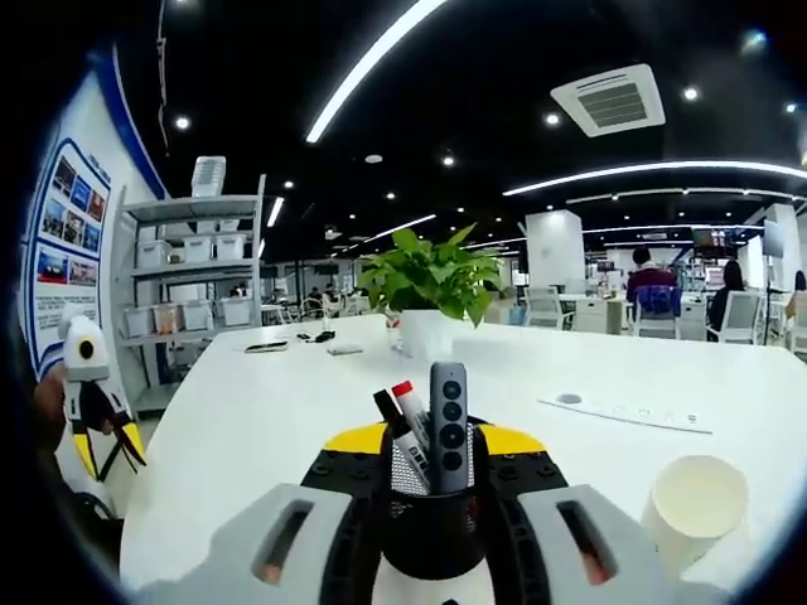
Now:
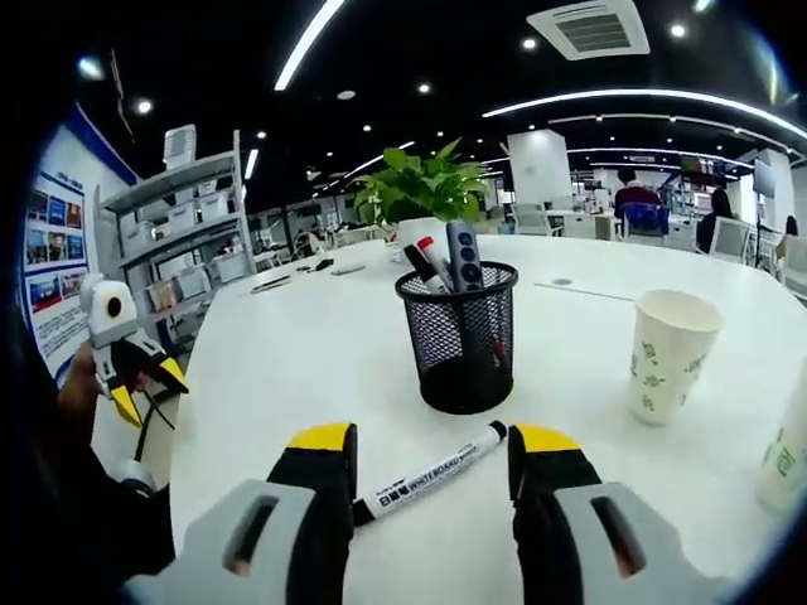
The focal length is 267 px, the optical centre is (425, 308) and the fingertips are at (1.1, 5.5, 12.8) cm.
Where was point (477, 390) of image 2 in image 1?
[439, 564]
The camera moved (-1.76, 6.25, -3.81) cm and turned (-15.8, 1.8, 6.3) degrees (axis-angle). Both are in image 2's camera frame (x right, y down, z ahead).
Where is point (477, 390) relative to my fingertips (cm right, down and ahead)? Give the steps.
In image 1: (439, 564)
Lens distortion: too large to triangulate
Depth ≈ 18.4 cm
Right of the camera ≈ 3.7 cm
Down from the camera ≈ 5.9 cm
Offset = (right, down, depth) - fingertips = (3.7, 5.9, 18.4) - (1.1, 5.5, 12.8) = (2.6, 0.4, 5.6) cm
Between the fingers? no
